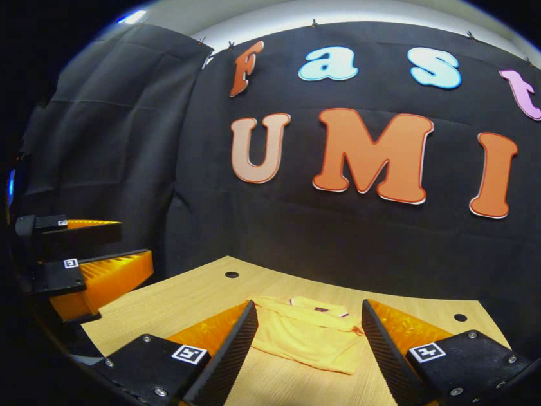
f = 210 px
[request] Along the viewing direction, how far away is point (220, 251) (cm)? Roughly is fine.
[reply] about 87 centimetres
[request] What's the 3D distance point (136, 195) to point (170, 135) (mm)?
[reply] about 327 millimetres
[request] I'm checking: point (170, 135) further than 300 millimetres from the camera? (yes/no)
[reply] yes
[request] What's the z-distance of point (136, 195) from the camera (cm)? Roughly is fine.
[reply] about 77 centimetres
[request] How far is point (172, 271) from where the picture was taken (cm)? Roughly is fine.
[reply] about 81 centimetres
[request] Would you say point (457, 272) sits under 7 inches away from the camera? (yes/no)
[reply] no
